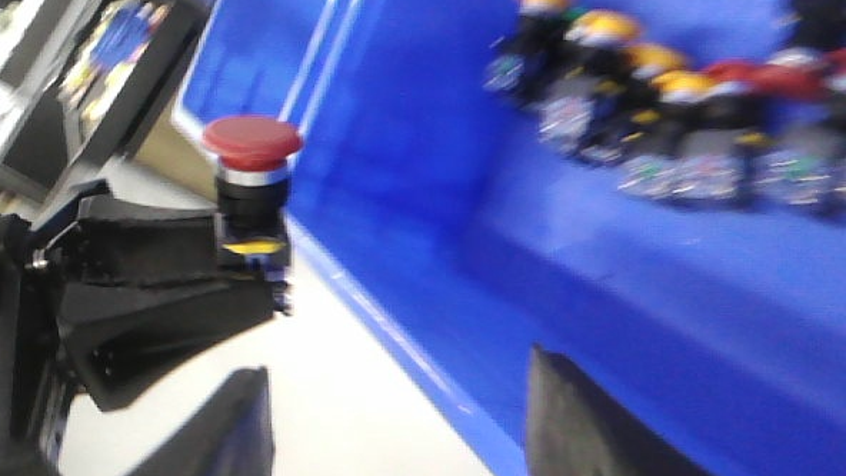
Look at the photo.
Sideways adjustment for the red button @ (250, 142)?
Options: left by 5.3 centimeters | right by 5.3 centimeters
left by 5.3 centimeters
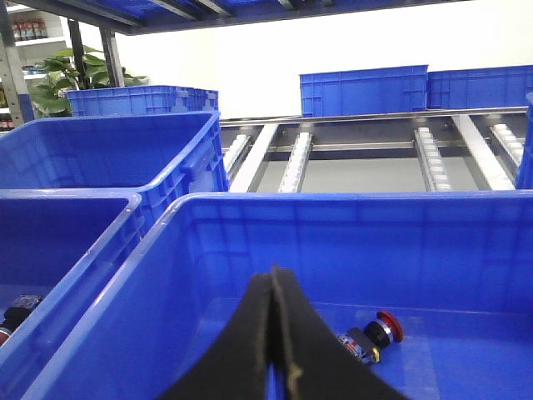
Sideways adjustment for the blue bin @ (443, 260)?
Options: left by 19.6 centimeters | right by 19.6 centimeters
right by 19.6 centimeters
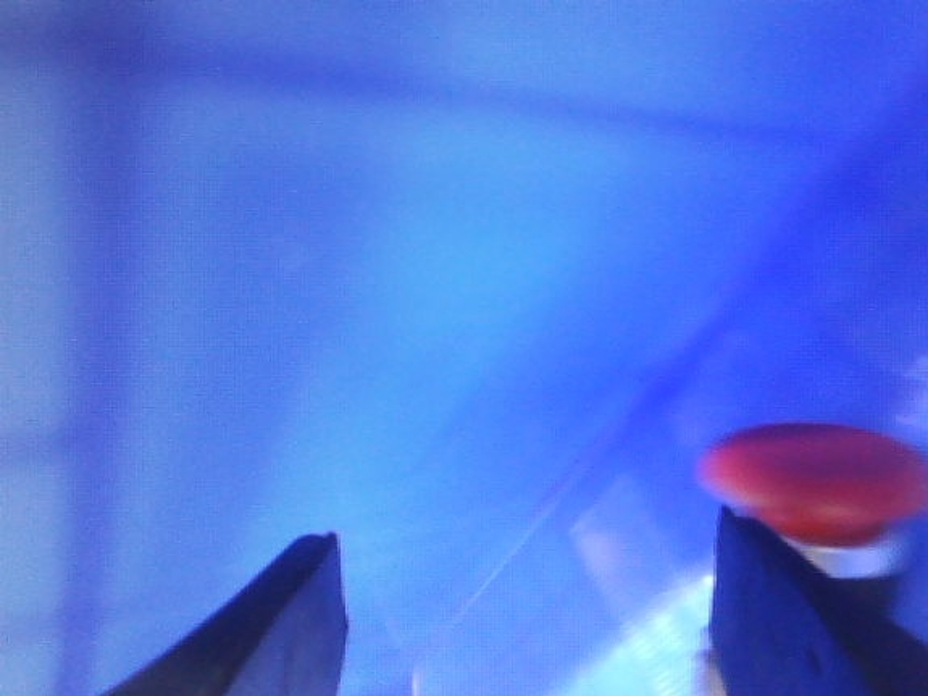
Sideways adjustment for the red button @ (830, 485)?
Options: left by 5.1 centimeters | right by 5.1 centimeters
right by 5.1 centimeters
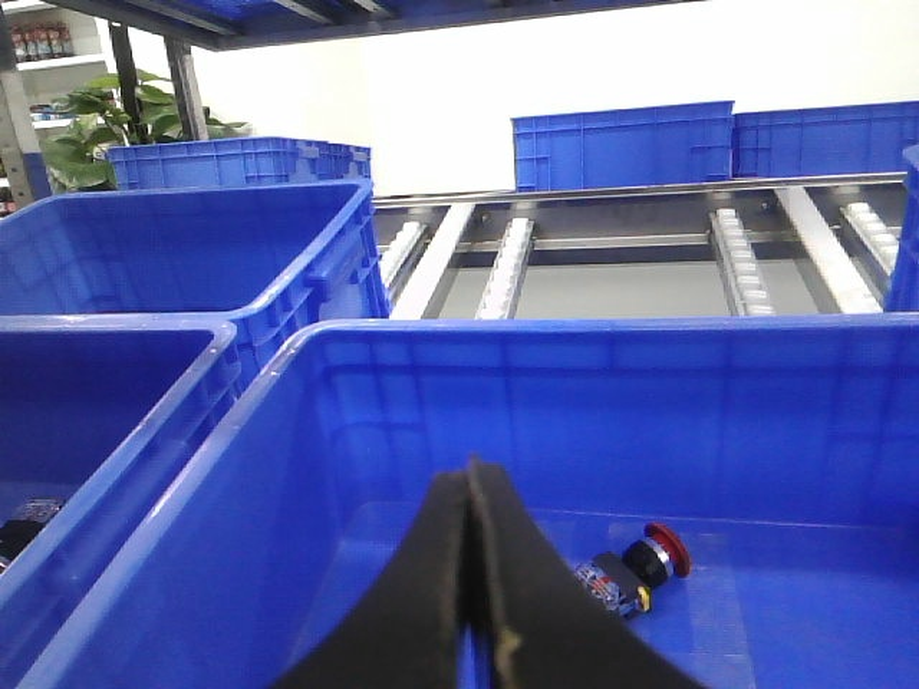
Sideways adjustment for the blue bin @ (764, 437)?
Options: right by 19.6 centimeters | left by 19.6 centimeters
right by 19.6 centimeters
